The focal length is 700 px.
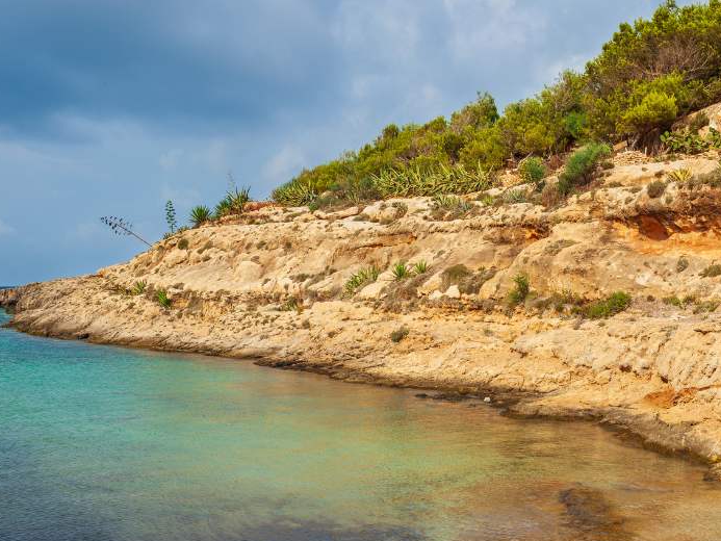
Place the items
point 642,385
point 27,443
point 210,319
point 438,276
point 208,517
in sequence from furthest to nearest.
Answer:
1. point 210,319
2. point 438,276
3. point 642,385
4. point 27,443
5. point 208,517

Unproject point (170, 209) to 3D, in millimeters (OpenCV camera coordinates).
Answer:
(-13920, -4444, 49917)

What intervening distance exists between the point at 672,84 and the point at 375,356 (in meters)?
20.6

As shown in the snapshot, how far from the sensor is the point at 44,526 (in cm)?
994

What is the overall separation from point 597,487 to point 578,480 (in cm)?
46

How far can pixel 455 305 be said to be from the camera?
86.3 feet

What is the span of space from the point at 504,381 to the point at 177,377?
39.6 ft

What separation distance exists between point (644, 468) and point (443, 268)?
15433 millimetres

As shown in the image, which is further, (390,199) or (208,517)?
(390,199)

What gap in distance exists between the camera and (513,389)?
20813mm

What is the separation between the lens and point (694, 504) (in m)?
11.3

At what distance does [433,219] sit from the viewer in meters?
32.8

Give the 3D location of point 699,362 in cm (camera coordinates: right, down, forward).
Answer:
(738, 202, 1611)

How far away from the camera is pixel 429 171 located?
43.3m

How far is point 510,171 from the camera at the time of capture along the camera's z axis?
3925 centimetres

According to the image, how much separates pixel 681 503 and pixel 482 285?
15.2 meters

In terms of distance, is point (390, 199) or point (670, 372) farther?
point (390, 199)

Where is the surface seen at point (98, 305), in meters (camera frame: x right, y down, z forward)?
(-16.80, 2.23, 43.32)

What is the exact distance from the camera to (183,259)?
42.4m

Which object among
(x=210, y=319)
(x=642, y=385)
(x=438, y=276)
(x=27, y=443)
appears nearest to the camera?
(x=27, y=443)

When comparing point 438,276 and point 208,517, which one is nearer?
point 208,517

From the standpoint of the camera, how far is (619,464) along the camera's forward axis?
44.9 ft

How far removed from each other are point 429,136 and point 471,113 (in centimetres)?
384
